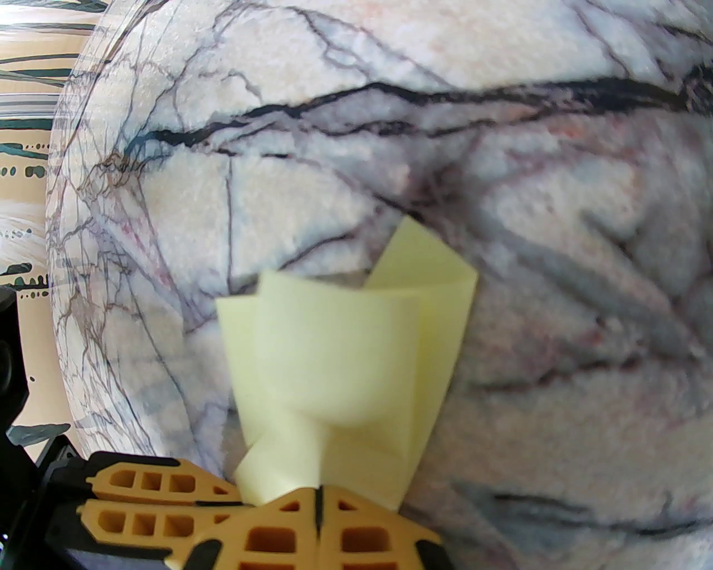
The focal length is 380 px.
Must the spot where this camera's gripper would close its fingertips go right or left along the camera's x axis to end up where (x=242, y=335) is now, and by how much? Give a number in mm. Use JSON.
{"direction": "left", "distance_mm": 26}

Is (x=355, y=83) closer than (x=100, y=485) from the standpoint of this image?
Yes

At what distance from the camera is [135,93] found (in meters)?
0.159

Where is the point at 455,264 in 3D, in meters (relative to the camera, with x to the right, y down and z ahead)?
(0.024, -0.004, 0.065)

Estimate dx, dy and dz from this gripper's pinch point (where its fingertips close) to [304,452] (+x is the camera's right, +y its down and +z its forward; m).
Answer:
(-0.007, -0.005, 0.004)

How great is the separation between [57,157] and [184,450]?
1.376 feet

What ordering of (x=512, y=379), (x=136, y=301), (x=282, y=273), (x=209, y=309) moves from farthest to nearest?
(x=136, y=301) → (x=209, y=309) → (x=282, y=273) → (x=512, y=379)

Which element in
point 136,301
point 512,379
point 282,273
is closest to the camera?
point 512,379

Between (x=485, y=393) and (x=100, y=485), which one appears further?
(x=100, y=485)

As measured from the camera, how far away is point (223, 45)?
104mm

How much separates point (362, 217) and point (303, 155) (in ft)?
0.075

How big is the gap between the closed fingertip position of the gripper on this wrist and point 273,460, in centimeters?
2.2

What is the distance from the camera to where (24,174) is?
45.0 centimetres

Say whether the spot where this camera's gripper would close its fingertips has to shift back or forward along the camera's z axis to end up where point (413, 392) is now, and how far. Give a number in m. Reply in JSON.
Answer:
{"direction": "back", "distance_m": 0.018}

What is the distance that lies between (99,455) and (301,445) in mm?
90

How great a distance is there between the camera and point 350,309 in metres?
0.080

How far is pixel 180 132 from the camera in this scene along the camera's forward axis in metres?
0.125

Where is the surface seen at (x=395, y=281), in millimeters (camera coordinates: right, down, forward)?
(14, -1, 73)

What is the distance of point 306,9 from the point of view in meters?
0.079

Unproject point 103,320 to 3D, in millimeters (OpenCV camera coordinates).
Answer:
(-147, 22, 219)

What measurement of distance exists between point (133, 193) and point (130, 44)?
0.112m

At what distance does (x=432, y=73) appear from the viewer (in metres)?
0.061

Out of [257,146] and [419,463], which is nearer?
[419,463]

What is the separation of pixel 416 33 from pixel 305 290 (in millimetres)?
64

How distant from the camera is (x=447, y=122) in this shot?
0.202ft

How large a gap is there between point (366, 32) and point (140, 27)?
0.589ft

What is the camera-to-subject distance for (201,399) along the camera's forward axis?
0.134 metres
